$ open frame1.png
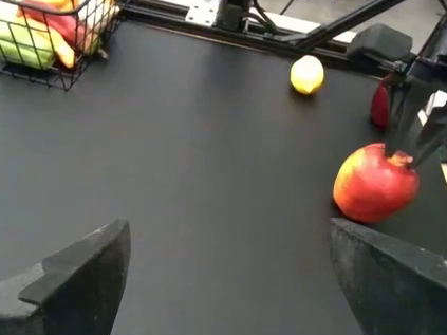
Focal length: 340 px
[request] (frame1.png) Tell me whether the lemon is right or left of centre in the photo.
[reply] right
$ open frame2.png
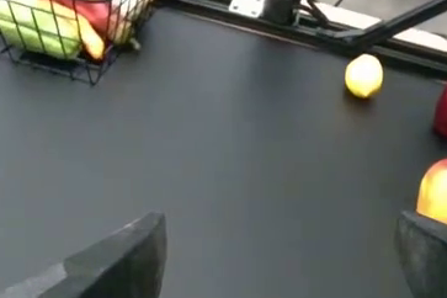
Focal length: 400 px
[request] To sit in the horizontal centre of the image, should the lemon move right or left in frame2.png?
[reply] left
